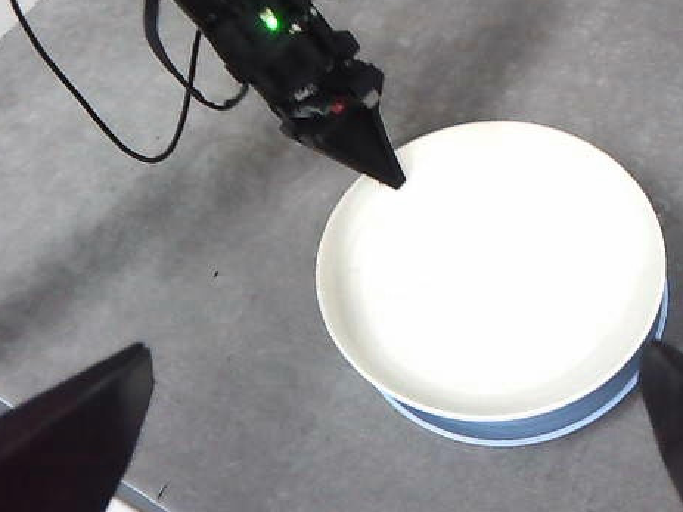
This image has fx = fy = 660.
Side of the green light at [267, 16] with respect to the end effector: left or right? Left.
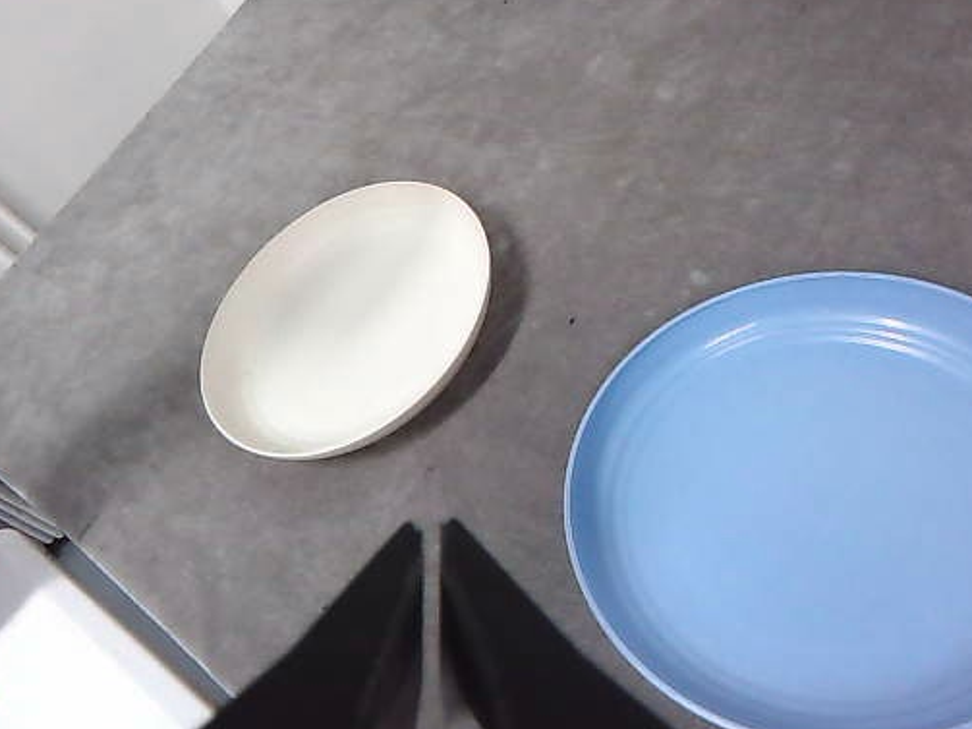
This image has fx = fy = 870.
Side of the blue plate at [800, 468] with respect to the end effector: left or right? Right.
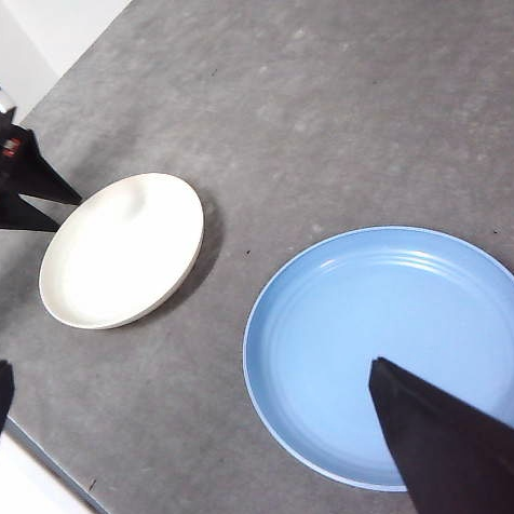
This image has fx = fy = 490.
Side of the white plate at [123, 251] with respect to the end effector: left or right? Left.
